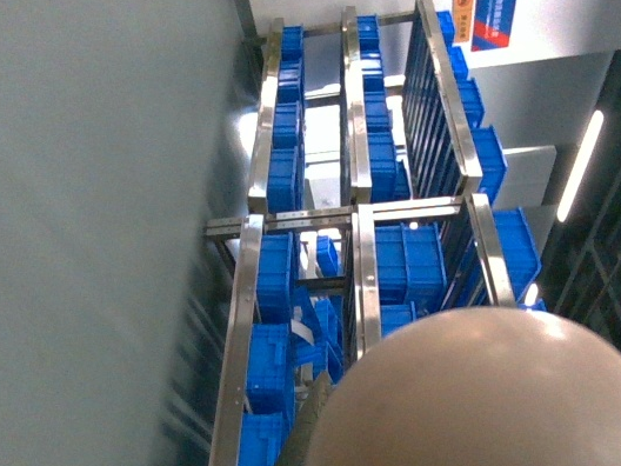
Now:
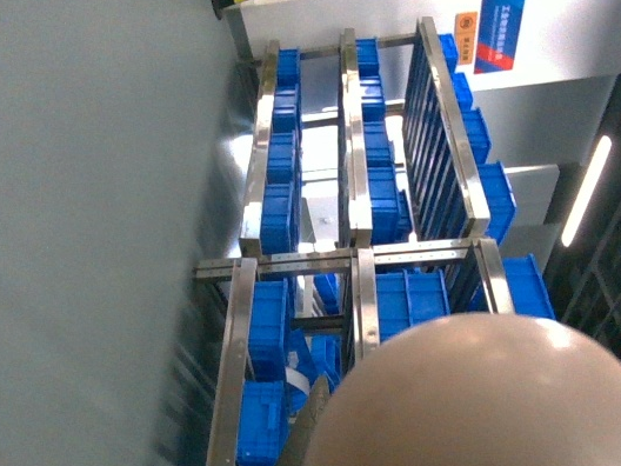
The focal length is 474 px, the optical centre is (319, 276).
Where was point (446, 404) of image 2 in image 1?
moved
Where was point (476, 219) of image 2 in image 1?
[469, 177]
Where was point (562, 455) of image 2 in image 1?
on the gripper
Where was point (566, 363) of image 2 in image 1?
on the gripper
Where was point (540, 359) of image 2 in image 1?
on the gripper
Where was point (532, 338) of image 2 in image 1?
on the gripper
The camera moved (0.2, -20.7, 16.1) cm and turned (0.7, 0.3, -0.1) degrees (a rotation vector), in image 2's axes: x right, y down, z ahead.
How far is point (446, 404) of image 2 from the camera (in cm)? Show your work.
Same point in image 1: it moved, so can't triangulate
Depth by eye ≈ 7.7 cm
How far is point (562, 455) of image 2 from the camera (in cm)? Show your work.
Same point in image 1: it moves with the camera, so can't triangulate
Depth by eye ≈ 6.9 cm
